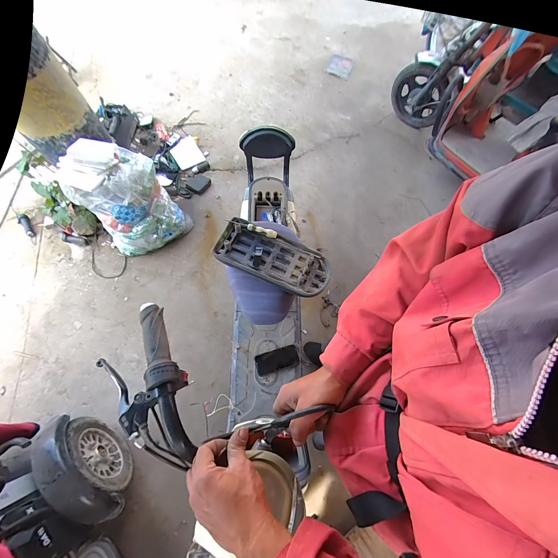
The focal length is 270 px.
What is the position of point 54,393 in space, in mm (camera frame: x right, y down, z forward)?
(-962, 492, 1154)

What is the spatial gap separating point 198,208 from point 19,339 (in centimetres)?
99.3

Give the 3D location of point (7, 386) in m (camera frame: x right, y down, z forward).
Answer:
(-1.153, 0.457, 1.145)

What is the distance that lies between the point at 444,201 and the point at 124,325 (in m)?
1.69

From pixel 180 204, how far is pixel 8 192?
2.727 feet

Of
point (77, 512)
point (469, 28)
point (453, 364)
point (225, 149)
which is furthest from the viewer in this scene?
point (225, 149)

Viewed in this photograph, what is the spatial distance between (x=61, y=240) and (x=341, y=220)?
140.5cm

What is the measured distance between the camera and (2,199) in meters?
1.31

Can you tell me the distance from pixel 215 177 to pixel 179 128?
32.5cm

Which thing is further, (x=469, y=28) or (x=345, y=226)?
(x=345, y=226)

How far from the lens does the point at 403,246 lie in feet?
1.30

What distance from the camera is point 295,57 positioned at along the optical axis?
1073mm

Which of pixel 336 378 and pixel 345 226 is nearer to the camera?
pixel 336 378

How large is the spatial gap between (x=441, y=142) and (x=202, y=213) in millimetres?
1203

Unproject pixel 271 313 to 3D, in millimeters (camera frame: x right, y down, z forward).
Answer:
(-19, 85, 665)

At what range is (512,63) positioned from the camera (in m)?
1.02

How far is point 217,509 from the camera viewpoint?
0.980 ft

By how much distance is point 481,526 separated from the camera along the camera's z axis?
0.18m

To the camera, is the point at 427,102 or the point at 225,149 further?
the point at 225,149

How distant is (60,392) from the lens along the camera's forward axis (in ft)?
3.79

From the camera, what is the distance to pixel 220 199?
4.688ft

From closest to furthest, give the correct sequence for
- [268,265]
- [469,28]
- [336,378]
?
[336,378], [268,265], [469,28]

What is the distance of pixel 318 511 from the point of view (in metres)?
1.04
